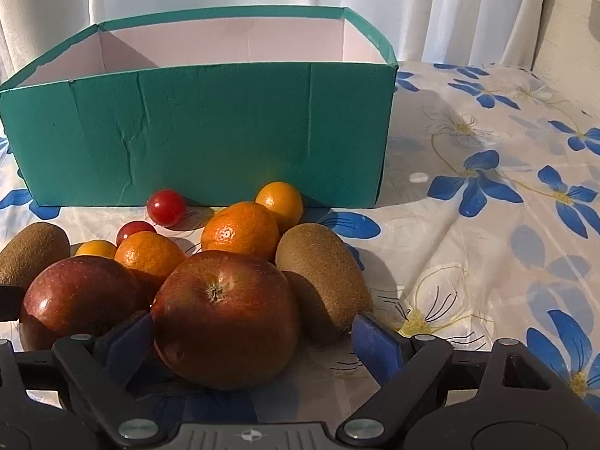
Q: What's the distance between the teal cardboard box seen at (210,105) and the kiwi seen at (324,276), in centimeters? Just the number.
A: 11.9
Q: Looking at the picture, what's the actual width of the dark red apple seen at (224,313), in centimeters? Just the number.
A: 6.3
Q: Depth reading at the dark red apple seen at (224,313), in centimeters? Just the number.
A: 14.7
